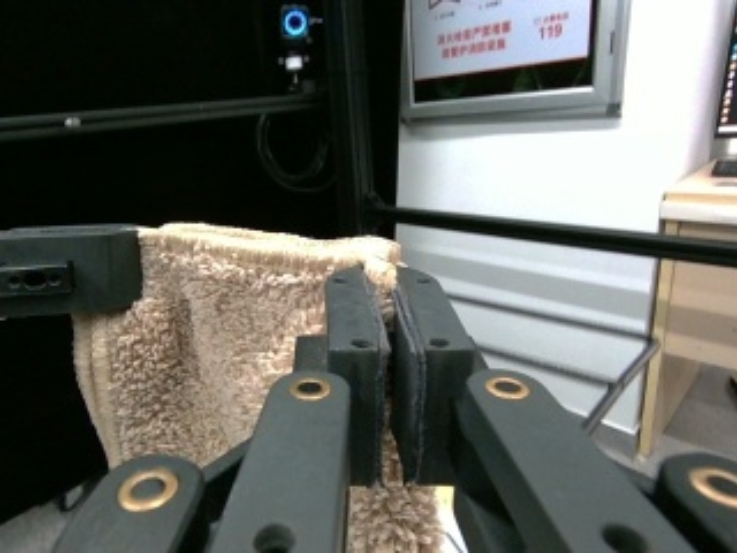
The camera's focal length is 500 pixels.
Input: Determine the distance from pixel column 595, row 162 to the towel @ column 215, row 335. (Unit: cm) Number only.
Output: 130.7
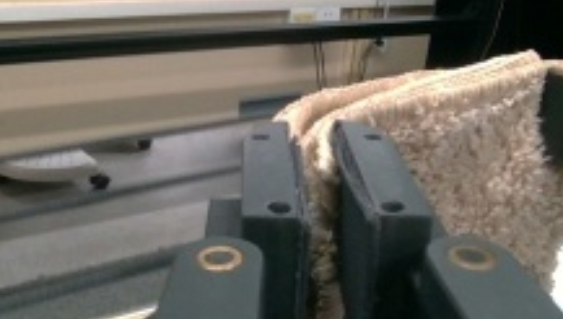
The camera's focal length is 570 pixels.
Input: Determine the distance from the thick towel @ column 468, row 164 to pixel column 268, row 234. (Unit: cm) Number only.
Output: 8.2
